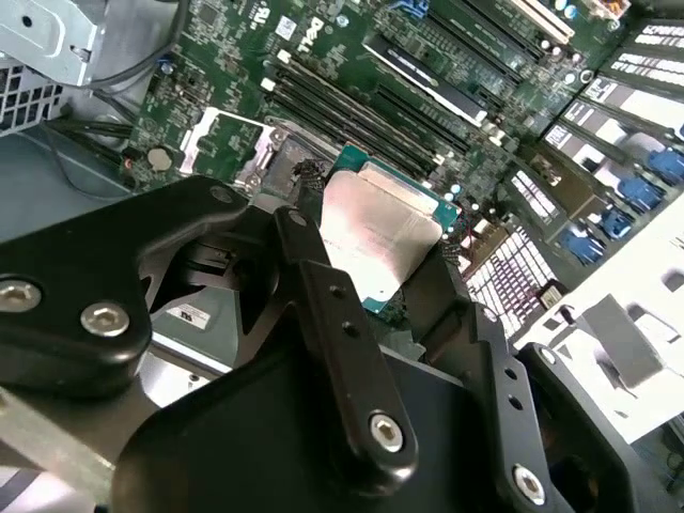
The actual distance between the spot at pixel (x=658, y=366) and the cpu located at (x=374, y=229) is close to 27.4 cm.
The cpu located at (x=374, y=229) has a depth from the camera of 14.3 cm.
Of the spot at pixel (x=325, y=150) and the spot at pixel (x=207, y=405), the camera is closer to the spot at pixel (x=207, y=405).
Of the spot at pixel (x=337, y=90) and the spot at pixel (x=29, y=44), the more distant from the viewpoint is the spot at pixel (x=337, y=90).
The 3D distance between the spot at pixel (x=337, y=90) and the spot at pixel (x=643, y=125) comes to 20.4 cm.
